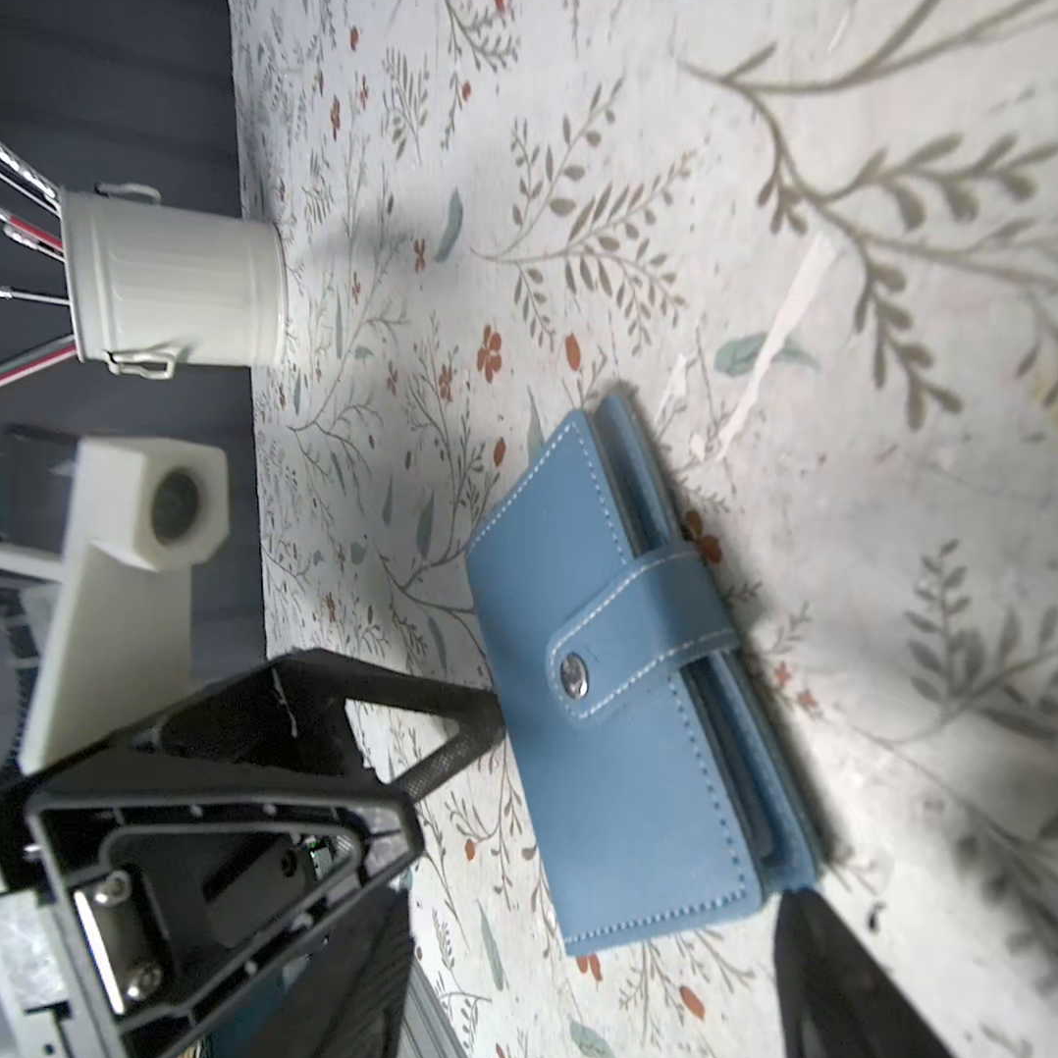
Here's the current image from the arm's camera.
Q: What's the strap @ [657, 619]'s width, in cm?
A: ~2.1 cm
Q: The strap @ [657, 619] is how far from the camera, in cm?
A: ~12.6 cm
